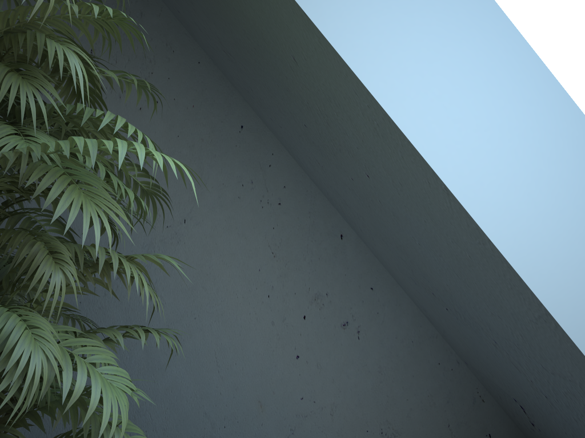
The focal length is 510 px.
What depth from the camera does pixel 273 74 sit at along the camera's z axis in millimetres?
1491

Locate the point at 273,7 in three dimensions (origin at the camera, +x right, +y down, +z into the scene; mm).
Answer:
(-41, -468, 1117)

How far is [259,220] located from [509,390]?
1147 mm

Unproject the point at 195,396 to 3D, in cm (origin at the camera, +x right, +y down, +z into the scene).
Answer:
(-39, 72, 205)

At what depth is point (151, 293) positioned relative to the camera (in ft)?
3.46

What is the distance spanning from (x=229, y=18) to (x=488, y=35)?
2.45 feet

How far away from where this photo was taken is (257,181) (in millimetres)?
2102

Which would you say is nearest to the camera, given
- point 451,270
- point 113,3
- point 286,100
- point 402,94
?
point 402,94

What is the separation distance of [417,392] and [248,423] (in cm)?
72

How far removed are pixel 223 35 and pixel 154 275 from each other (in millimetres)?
975

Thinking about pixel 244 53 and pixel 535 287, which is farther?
pixel 244 53

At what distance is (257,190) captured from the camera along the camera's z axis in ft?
6.90

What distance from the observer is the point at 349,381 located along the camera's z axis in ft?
6.98

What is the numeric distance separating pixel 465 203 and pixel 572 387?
61 cm

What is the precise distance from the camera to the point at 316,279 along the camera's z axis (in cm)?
212

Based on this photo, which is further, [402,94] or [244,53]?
[244,53]

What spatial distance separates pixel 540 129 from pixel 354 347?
1.33 m

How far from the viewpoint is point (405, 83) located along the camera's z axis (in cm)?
102

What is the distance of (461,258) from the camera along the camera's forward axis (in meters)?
1.26

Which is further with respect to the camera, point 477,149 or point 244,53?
point 244,53

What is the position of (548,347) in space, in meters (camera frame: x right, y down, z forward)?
(0.60, 0.30, 1.19)

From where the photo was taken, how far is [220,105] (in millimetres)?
2094

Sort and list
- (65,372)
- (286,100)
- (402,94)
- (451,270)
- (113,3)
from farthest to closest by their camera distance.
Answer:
(113,3) → (286,100) → (451,270) → (402,94) → (65,372)
